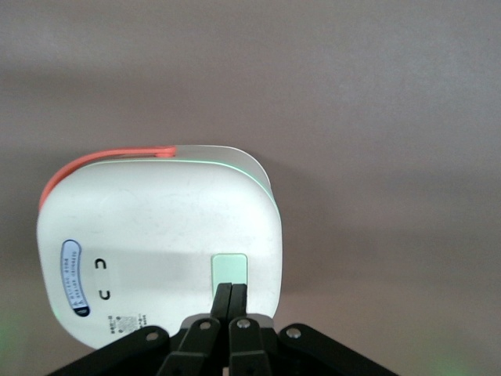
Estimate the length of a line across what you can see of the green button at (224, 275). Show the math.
True size ≈ 2.4 cm
Endpoints: (212, 275), (246, 275)
Size in the image = 246 - 212 = 34 px
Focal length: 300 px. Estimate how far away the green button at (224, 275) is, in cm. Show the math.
Distance from the camera = focal length · true size / size in the image = 300 · 2.4 / 34 = 21.2 cm
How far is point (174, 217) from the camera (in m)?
0.205
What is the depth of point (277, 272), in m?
0.222
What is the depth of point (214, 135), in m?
0.372
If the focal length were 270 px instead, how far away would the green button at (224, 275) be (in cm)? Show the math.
Distance from the camera = focal length · true size / size in the image = 270 · 2.4 / 34 = 19.1 cm
